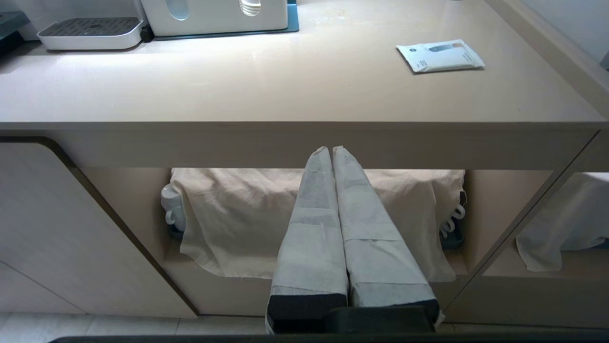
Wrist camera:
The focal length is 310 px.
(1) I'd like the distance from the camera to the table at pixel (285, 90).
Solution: 47.8cm.
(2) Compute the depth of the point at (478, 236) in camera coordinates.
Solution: 73.0cm.
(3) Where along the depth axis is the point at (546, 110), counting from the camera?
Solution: 42.4cm.
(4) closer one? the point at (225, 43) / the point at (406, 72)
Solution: The point at (406, 72).
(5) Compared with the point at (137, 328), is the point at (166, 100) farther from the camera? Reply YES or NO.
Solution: NO.
